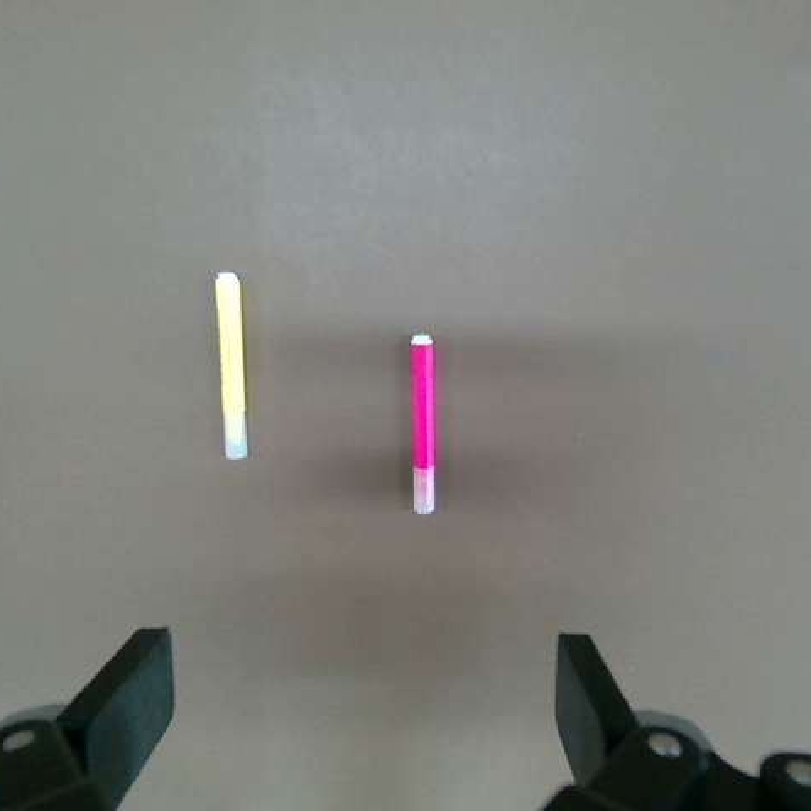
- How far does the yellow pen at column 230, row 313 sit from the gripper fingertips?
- 0.342 m
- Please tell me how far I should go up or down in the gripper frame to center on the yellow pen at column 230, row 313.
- up by 0.091 m
